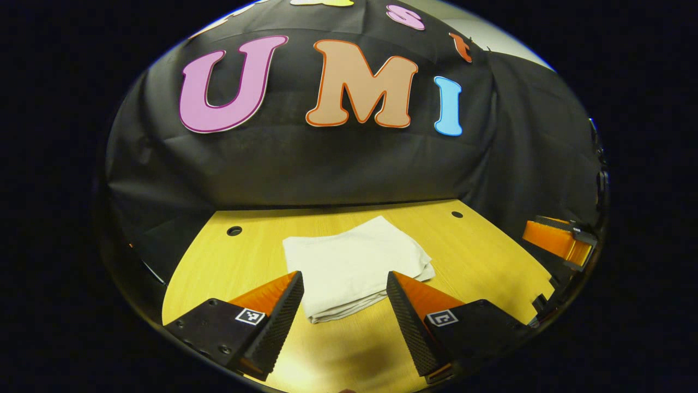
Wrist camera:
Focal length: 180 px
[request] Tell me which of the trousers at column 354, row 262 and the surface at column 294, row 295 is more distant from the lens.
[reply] Farther: the trousers at column 354, row 262
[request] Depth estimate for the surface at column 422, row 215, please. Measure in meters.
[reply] Around 0.572 m.
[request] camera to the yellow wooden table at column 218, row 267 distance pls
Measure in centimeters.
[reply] Roughly 31.7 cm from the viewpoint.
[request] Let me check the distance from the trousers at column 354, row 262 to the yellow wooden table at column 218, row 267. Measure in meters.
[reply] They're about 0.346 m apart.
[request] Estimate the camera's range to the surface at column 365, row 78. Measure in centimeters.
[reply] Somewhere near 33.7 cm.
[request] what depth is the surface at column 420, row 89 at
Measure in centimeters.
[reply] Its depth is about 39.1 cm.
